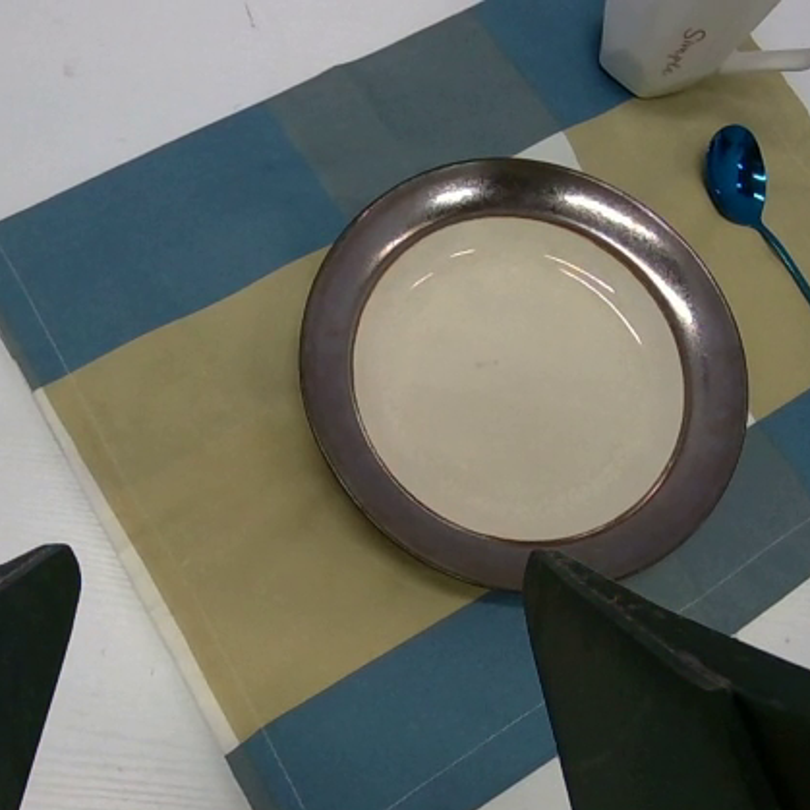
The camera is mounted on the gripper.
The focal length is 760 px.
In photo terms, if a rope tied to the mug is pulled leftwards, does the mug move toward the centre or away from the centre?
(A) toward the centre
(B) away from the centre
(A) toward the centre
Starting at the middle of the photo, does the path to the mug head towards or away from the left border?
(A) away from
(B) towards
(A) away from
